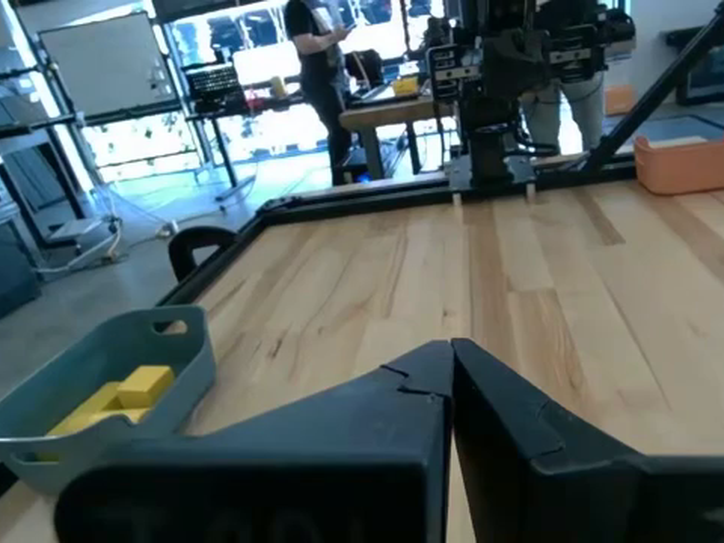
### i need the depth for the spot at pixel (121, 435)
12.4in, roughly.

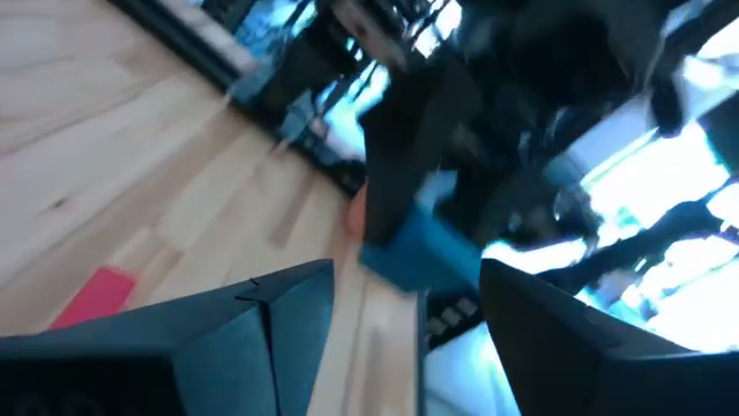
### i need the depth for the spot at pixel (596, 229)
8.2in, roughly.

